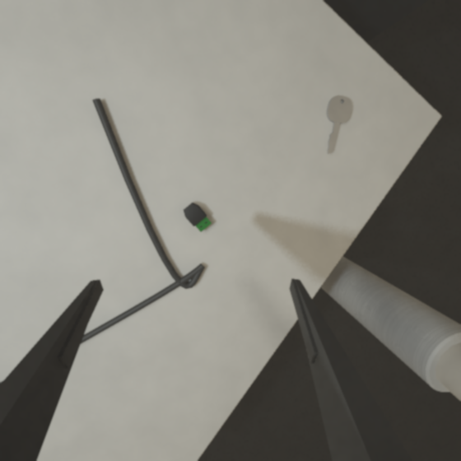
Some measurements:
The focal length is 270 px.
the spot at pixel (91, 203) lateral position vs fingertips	107 mm to the left
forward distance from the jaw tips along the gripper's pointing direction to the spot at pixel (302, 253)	127 mm
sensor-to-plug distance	256 mm
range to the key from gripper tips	223 mm
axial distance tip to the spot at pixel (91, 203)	126 mm
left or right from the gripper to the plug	Left
